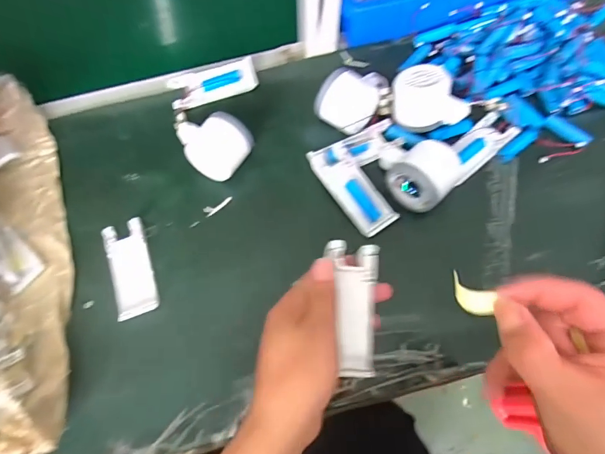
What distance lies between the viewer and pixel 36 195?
1.463ft

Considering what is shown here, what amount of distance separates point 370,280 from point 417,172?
130mm

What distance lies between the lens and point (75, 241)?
0.42m

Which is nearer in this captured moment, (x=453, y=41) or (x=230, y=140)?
(x=230, y=140)

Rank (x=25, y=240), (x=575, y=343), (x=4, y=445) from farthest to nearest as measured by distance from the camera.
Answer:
(x=25, y=240) → (x=4, y=445) → (x=575, y=343)

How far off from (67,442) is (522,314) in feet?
1.27

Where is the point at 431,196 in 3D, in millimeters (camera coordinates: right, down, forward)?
(126, -30, 398)

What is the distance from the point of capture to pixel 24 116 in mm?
478

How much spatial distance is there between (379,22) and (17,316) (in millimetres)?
531

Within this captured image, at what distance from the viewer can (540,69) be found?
1.611ft

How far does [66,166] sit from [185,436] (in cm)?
33.8

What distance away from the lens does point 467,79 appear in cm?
50.0

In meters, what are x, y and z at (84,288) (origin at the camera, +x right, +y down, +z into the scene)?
(-0.231, 0.065, 0.406)

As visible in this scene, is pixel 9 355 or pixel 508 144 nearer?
pixel 9 355

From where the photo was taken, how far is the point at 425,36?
50.8 centimetres

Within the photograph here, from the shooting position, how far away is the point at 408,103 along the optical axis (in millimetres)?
441

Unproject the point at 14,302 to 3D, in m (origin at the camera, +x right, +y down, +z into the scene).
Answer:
(-0.304, 0.079, 0.399)

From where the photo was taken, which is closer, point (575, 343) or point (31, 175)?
point (575, 343)

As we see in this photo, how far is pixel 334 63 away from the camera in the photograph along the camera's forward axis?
20.08 inches

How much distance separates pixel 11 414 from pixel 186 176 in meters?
0.28

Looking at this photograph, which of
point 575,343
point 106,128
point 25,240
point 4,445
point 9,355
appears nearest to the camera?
point 575,343

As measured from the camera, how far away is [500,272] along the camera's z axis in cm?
40.3

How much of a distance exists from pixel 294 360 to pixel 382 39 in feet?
1.38
